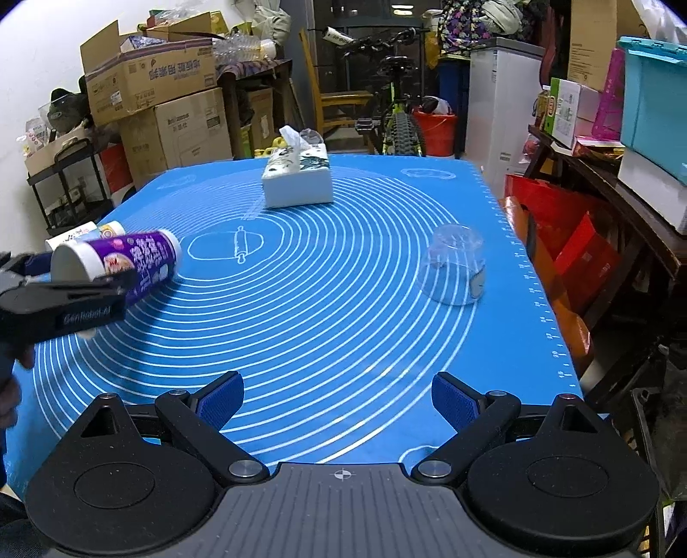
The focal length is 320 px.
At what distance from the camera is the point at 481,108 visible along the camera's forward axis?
4.161 ft

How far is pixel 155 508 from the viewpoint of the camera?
4.0 centimetres

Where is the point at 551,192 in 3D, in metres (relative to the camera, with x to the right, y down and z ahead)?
(0.639, -0.333, 0.784)

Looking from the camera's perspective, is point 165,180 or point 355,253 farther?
point 165,180

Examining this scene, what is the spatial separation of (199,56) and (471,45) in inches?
57.08

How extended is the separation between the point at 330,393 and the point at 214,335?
0.108m

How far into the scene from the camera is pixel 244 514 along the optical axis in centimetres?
4.4

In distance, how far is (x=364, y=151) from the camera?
2.017 metres

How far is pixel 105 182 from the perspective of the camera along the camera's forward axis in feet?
3.044

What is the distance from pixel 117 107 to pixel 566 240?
1.474m

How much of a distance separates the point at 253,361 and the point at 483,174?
1.506m

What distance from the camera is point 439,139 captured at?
1.806 meters

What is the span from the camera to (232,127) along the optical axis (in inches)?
47.59

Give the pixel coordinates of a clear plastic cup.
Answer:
[453, 268]

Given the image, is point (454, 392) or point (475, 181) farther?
point (475, 181)

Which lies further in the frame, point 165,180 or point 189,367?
point 165,180

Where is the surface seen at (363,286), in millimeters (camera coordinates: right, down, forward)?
(19, -14, 277)

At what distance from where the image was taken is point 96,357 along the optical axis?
8.86 inches

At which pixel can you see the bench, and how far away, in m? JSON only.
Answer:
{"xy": [344, 344], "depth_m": 0.229}
